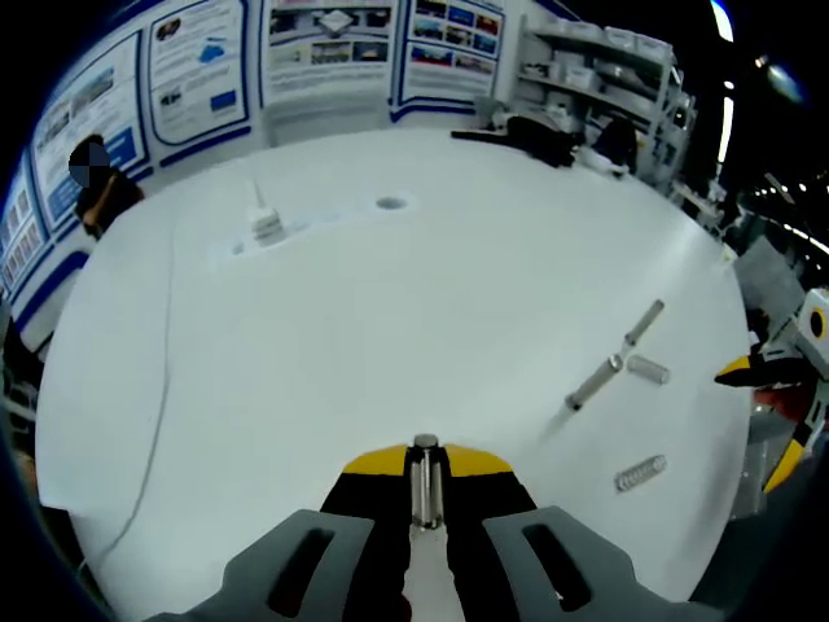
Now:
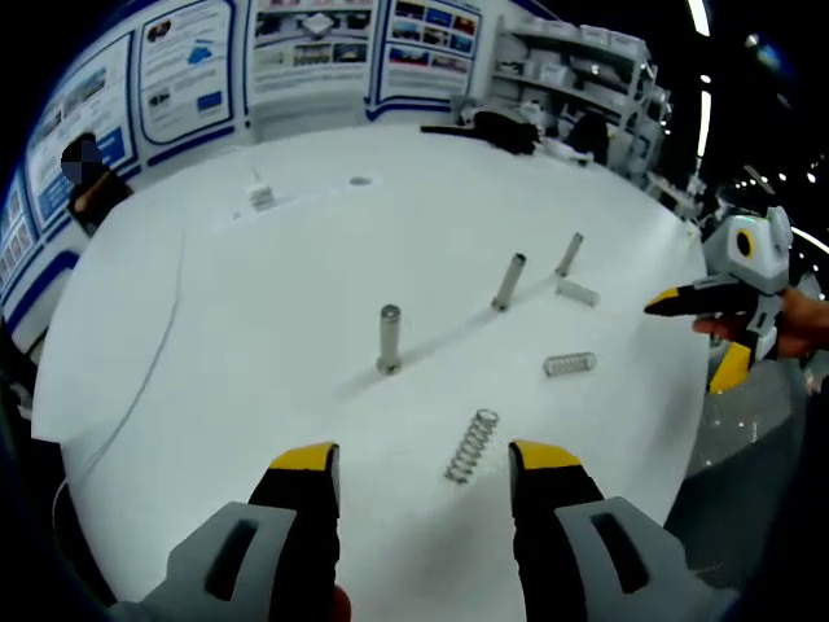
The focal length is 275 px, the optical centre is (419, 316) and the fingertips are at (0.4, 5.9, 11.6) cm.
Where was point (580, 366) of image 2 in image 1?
[650, 470]
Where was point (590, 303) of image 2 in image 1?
[659, 382]
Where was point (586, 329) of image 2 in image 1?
[653, 413]
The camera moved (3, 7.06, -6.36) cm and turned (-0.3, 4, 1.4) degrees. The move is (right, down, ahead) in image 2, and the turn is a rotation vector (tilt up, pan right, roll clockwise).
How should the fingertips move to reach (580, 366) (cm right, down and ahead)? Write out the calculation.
In image 1: (650, 470)
Lens distortion: too large to triangulate
Estimated depth ≈ 20.9 cm
Right of the camera ≈ 14.2 cm
Down from the camera ≈ 4.3 cm
Offset = (right, down, depth) - fingertips = (14.2, 4.3, 20.9) - (0.4, 5.9, 11.6) = (13.8, -1.6, 9.3) cm
Would closing now pinch that exact spot? no
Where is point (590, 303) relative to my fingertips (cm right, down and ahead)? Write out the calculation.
In image 1: (659, 382)
Lens distortion: too large to triangulate
Estimated depth ≈ 27.4 cm
Right of the camera ≈ 19.7 cm
Down from the camera ≈ -1.5 cm
Offset = (right, down, depth) - fingertips = (19.7, -1.5, 27.4) - (0.4, 5.9, 11.6) = (19.3, -7.4, 15.8) cm
Would closing now pinch that exact spot? no
